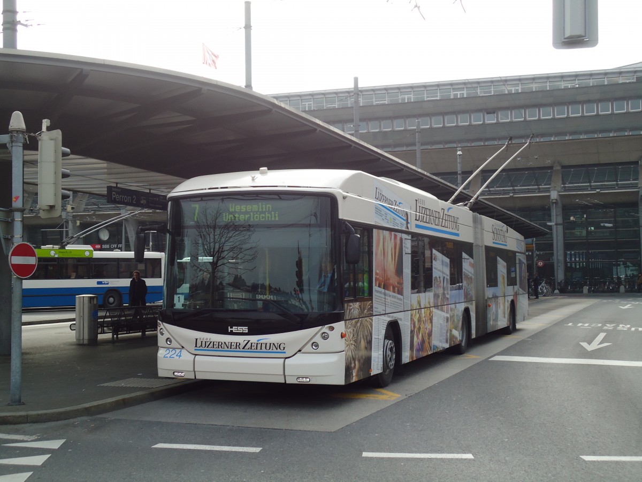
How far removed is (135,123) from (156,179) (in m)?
6.37

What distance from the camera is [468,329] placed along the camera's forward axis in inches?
599

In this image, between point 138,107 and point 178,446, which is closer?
point 178,446

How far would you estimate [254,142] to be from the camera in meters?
13.6

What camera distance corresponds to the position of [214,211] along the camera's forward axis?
9016mm

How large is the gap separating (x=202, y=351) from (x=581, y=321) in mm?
19494

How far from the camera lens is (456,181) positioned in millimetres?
56594

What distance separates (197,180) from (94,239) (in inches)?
2334

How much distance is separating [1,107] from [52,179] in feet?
13.1

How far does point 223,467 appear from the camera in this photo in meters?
5.83

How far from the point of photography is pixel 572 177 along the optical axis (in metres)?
53.3

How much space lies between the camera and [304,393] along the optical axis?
32.0 feet

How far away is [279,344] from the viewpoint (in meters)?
8.37

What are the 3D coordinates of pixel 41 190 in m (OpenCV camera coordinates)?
(-3.21, -0.58, 8.13)

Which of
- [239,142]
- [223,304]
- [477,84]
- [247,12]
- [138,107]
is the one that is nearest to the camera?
[223,304]

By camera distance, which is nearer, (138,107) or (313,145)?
(138,107)

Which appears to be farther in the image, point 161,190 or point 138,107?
point 161,190

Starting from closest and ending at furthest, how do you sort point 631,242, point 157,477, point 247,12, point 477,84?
point 157,477 < point 247,12 < point 631,242 < point 477,84

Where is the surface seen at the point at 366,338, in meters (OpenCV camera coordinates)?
(0.59, 1.27, 9.18)

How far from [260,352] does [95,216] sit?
45.3 m

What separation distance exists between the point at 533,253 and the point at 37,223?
39.0m

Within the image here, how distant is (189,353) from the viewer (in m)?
8.75

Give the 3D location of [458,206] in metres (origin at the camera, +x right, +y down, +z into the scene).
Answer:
(2.97, -0.74, 15.22)
